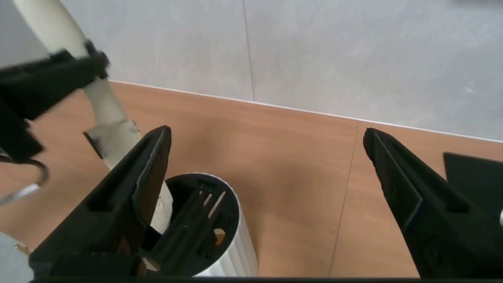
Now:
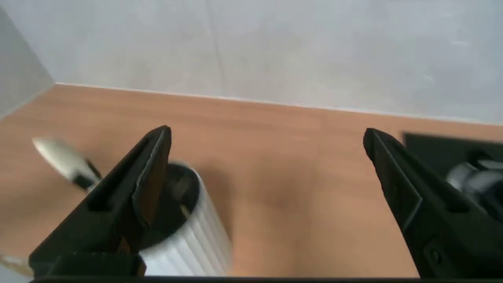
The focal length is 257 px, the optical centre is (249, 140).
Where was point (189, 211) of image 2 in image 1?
[226, 234]
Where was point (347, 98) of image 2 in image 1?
[382, 110]
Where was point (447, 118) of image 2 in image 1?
[493, 138]
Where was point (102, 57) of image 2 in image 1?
[131, 54]
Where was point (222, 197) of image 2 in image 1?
[249, 208]
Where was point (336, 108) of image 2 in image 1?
[369, 119]
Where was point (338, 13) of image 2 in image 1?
[382, 22]
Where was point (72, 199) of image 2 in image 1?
hidden
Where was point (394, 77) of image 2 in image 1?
[436, 91]
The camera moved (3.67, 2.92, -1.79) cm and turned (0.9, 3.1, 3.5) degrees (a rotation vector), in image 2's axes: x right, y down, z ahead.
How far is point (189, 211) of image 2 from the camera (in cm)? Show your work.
Match in image 1: (226, 234)
Lens distortion: small
Without the rotation = (226, 234) rotated by (-0.9, -3.1, -3.5) degrees = (218, 241)
Disparity in y = 241 - 211 = 30 px
Pixels from centre = 241 - 140 = 101 px
Depth = (focal length · move down - pixels from centre · move ahead) / disparity = (257 · 2.92 - 101 · (-1.79)) / 30 = (750.44 - (-180.79)) / 30 = 931.23 / 30 = 31.0 cm
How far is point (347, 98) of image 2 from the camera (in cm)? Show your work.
Match in image 1: (382, 110)
Lens distortion: small
Without the rotation = (382, 110) rotated by (-0.9, -3.1, -3.5) degrees = (363, 107)
Disparity in x = 363 - 347 = 16 px
Pixels from centre = 363 - 249 = 114 px
Depth = (focal length · move right - pixels from centre · move ahead) / disparity = (257 · 3.67 - 114 · (-1.79)) / 16 = (943.19 - (-204.06)) / 16 = 1147.25 / 16 = 71.7 cm
